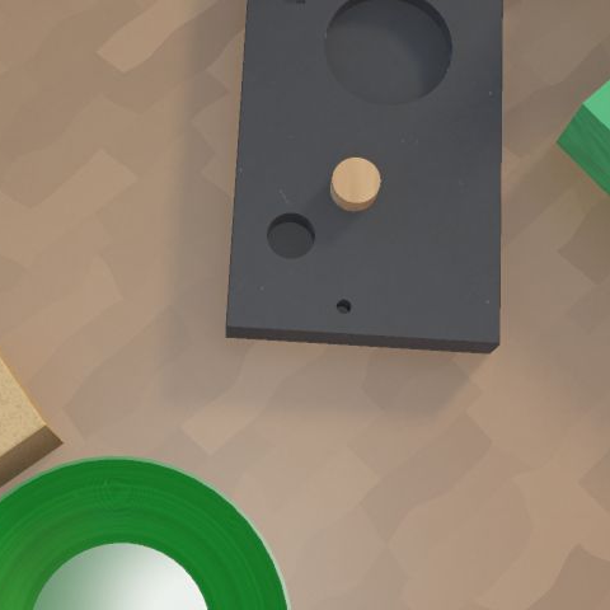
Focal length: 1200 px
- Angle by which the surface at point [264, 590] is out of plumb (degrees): 38 deg
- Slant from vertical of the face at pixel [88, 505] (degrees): 44 deg
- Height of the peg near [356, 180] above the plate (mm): 10 mm
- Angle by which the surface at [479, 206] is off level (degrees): 0 deg
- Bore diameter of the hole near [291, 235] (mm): 19 mm
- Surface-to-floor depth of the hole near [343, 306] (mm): 11 mm
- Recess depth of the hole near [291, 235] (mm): 12 mm
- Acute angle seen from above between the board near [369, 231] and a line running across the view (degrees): 87 deg
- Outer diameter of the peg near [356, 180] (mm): 19 mm
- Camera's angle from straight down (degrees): 15 deg
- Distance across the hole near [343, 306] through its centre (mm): 6 mm
